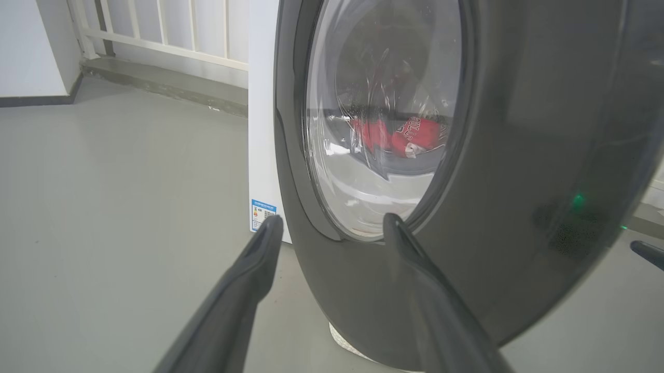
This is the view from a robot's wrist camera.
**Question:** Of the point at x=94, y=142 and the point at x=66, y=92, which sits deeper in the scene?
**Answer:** The point at x=66, y=92

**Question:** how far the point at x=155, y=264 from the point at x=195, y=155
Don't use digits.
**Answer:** Fifty-four centimetres

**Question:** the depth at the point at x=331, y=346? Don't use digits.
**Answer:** Fifty-three centimetres

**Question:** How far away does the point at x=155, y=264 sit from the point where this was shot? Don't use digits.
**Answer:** Sixty-one centimetres

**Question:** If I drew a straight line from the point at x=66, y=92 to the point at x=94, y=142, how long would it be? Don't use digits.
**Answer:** Fifty centimetres

